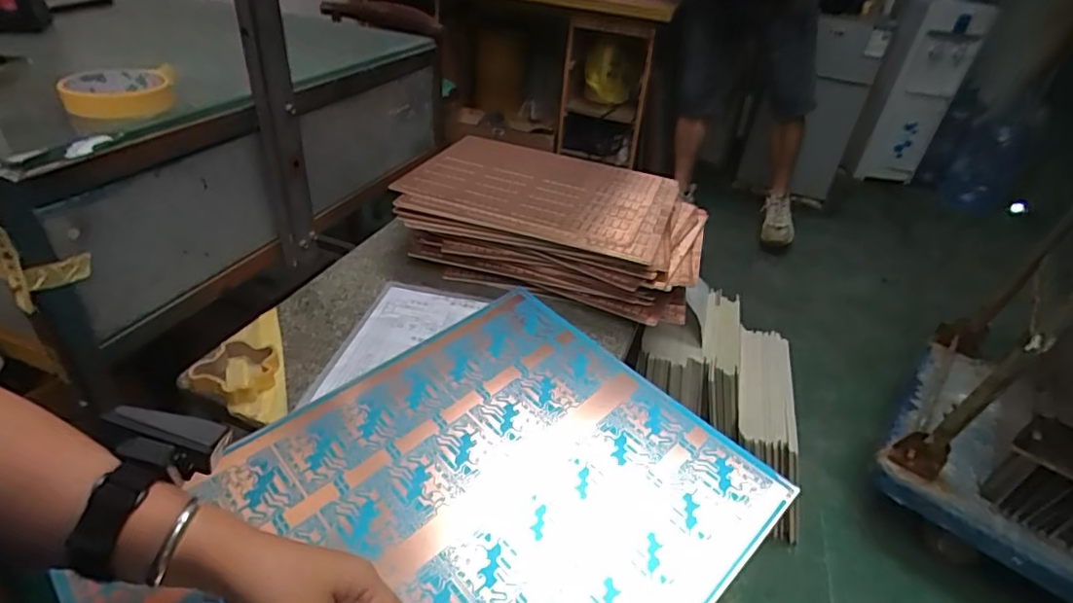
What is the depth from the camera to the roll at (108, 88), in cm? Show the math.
Edge pixels: (59, 99), (173, 90)
Physical size across the view ≈ 10.6 cm
Apparent size = sqrt((173 - 59)^2 + (99 - 90)^2) = 114 px
Focal length ≈ 560 px
Distance from the camera = focal length * physical size / apparent size = 560 * 10.6 / 114 = 52.1 cm
